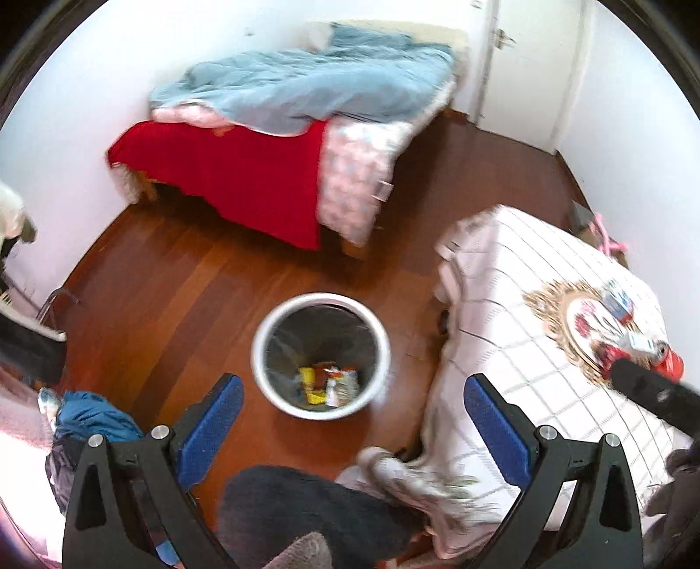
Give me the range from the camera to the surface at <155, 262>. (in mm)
Roughly 986 mm.
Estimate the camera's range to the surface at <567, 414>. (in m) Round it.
Close to 0.25 m.
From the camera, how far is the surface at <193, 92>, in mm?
The depth is 861 mm.
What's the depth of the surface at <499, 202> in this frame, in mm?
The depth is 1240 mm.
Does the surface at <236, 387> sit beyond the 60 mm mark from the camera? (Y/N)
Y
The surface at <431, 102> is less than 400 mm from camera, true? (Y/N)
N
